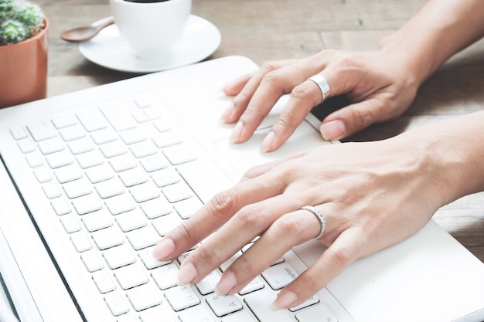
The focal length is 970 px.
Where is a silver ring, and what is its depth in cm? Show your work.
Location: (319, 218)
Edge pixels: (310, 205), (323, 233)
Span in pixels = √((323 - 310)² + (233 - 205)²) = 31 px
Actual span ≈ 1.8 cm
Distance from the camera = focal length × actual span / span in pixels = 970 × 1.8 / 31 = 56.3 cm
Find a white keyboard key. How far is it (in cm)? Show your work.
Location: (280, 276)
Edge pixels: (264, 278), (297, 272)
Span in pixels = √((297 - 264)² + (278 - 272)²) = 34 px
Actual span ≈ 1.9 cm
Distance from the camera = focal length × actual span / span in pixels = 970 × 1.9 / 34 = 54.2 cm
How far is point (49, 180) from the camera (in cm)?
63.8
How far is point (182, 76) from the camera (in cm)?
76.3
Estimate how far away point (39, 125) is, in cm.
69.6
